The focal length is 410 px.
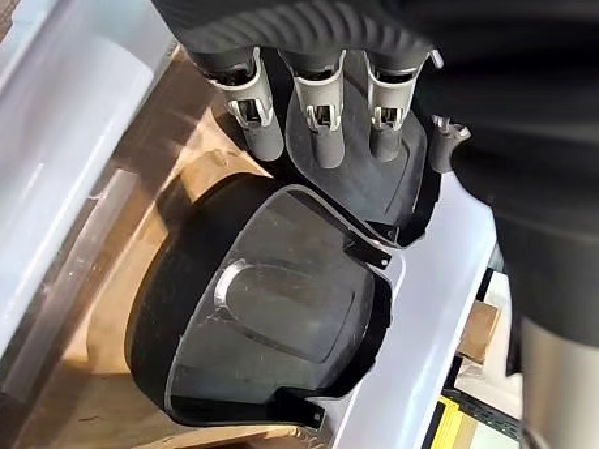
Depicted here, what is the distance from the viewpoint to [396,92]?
14.5cm

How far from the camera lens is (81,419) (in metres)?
0.29

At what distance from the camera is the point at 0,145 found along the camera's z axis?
16.9 cm

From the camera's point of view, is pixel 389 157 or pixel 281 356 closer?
pixel 389 157

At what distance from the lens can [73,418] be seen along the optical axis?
28.6 cm

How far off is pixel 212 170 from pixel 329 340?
9.62 inches

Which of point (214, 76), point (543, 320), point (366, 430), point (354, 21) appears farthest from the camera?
point (366, 430)

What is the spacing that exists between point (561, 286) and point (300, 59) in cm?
10.3

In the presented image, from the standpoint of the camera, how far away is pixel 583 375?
5.8 cm

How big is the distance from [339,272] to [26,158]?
1.030ft

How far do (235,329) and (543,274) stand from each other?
12.98 inches

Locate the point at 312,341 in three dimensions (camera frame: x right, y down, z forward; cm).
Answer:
(1.5, 12.7, 43.9)

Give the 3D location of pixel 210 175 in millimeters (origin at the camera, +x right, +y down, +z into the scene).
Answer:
(-63, -35, 309)

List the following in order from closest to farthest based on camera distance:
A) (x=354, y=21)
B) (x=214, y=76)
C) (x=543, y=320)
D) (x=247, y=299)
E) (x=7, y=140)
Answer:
(x=543, y=320) → (x=354, y=21) → (x=214, y=76) → (x=7, y=140) → (x=247, y=299)

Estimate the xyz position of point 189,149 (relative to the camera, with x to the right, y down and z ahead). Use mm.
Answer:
(-74, -52, 296)

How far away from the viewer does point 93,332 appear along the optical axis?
0.926ft

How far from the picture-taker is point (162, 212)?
29.4 cm

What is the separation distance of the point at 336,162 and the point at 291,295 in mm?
231

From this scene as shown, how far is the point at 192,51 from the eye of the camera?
112mm

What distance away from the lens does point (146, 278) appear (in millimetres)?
297

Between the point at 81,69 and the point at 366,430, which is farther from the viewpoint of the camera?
the point at 366,430

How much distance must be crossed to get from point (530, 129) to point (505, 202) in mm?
12

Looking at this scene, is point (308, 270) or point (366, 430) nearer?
point (308, 270)
